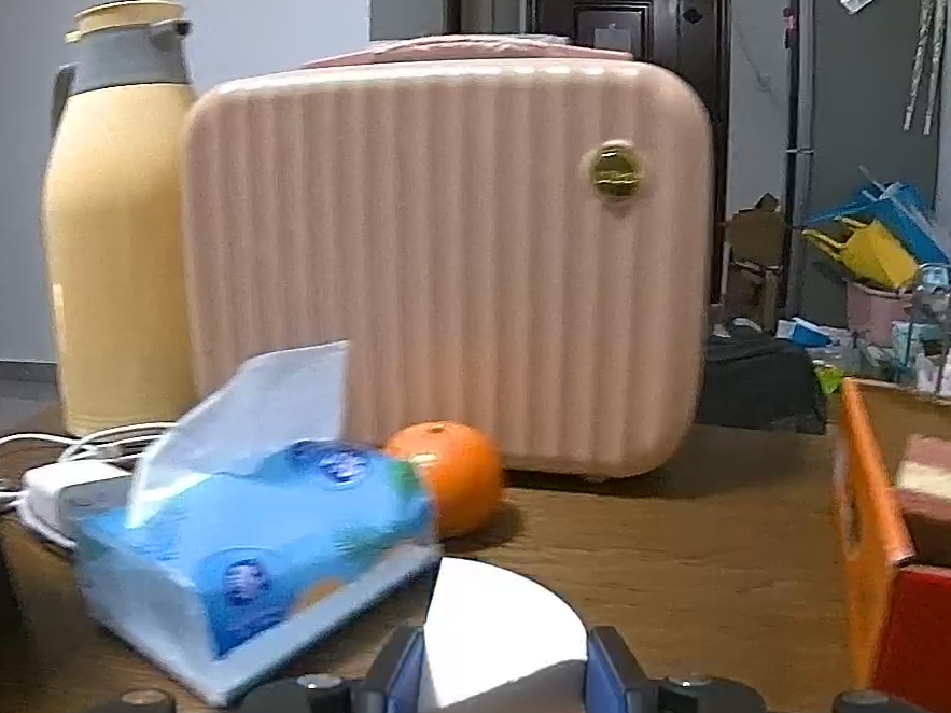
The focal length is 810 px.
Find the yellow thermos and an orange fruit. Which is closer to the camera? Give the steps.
Yellow thermos: pixel (111, 235), depth ≈ 47.5 cm
Orange fruit: pixel (447, 474), depth ≈ 38.7 cm
Comparison: 38.7 < 47.5
Closer: orange fruit
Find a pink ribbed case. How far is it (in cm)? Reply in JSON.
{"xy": [447, 267], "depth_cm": 42.5}
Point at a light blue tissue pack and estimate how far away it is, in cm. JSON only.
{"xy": [254, 549], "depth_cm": 28.5}
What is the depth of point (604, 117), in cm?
38.0
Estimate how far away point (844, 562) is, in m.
0.369
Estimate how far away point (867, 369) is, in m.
2.443
